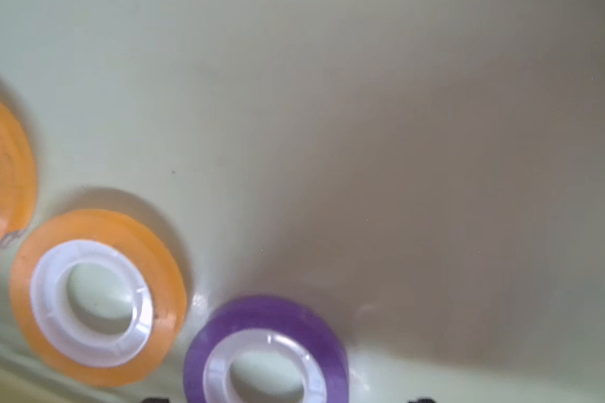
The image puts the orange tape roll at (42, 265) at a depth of 11.5 cm.
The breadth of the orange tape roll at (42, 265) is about 5.7 cm.
